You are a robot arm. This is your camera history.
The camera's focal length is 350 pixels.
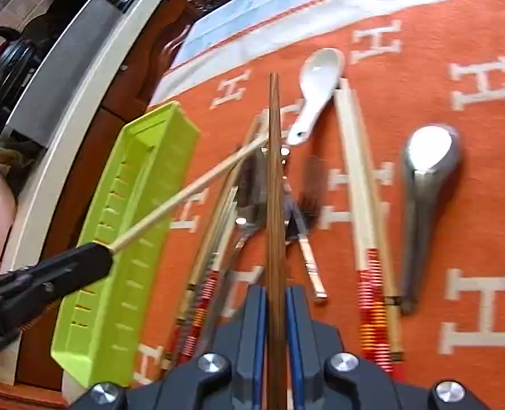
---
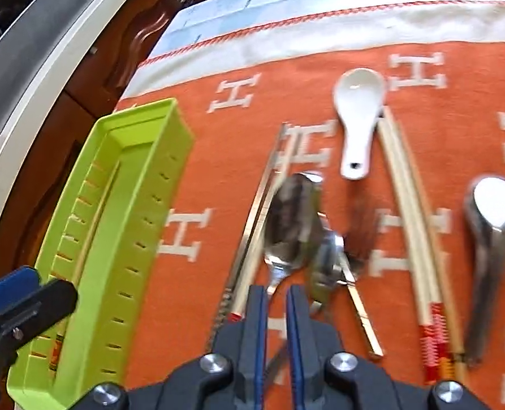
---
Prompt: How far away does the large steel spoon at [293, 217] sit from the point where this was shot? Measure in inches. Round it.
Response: 8in.

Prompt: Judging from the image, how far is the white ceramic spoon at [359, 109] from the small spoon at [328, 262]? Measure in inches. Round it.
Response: 5in.

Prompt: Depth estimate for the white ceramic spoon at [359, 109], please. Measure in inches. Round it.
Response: 10in.

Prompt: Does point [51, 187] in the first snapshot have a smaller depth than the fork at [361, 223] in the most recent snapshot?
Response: No.

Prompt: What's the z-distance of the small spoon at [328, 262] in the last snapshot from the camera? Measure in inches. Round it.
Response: 8in.

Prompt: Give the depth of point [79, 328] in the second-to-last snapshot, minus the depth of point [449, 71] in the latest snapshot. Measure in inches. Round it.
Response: 5in.

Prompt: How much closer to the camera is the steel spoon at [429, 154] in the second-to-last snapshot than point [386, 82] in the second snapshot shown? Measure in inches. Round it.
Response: 3in.

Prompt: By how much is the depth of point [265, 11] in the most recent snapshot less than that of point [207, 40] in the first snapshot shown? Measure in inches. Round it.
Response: 4in.

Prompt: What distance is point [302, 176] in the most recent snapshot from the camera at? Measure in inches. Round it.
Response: 9in.

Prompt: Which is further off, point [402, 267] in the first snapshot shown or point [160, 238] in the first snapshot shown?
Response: Point [160, 238] in the first snapshot shown.

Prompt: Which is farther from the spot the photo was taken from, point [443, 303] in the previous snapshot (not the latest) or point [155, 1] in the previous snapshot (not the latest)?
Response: Point [155, 1] in the previous snapshot (not the latest).

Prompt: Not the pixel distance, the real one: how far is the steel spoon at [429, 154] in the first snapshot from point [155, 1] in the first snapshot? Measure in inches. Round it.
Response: 27in.

